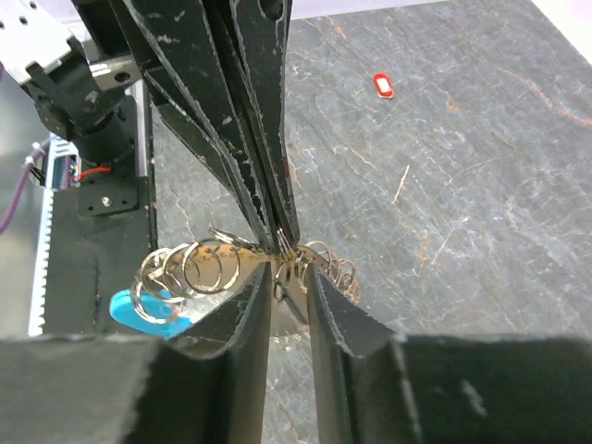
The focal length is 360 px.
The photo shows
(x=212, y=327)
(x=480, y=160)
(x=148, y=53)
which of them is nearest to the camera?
(x=212, y=327)

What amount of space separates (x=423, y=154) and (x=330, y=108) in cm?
14.8

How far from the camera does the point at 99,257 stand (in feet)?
1.346

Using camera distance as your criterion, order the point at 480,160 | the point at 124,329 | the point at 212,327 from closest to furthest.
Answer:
1. the point at 212,327
2. the point at 124,329
3. the point at 480,160

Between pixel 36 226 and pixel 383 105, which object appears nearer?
pixel 36 226

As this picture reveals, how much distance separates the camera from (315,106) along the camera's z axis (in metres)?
0.531

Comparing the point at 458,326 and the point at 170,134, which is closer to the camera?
the point at 458,326

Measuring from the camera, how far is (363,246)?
42.4 cm

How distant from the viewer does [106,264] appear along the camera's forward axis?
1.335 ft

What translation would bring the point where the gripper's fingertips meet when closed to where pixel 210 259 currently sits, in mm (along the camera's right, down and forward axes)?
(-33, -6, 1)

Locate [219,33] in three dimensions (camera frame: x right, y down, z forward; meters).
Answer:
(-0.021, -0.053, 0.101)

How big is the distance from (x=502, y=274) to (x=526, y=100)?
30.2 cm

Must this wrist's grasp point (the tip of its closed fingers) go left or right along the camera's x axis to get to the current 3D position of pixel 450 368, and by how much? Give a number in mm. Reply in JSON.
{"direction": "right", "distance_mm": 16}

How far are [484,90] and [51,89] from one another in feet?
1.873

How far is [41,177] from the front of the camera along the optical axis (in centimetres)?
46.8

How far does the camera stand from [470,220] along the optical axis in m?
0.442

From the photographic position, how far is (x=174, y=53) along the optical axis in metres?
0.094

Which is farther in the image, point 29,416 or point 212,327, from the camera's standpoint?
point 212,327

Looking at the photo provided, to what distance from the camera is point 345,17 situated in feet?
2.098

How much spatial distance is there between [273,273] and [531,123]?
540mm

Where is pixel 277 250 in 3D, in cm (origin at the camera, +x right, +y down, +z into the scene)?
(-0.6, 1.0, 13.6)

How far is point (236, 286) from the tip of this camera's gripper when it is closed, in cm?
2.4

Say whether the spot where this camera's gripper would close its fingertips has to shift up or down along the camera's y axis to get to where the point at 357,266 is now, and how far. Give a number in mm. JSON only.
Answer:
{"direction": "down", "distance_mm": 29}

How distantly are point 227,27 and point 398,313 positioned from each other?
1.147 ft

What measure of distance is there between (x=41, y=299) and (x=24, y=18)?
27.7 cm

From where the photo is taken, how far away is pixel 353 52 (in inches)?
23.29

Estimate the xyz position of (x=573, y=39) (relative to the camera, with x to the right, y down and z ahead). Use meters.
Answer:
(0.478, -0.315, 0.615)
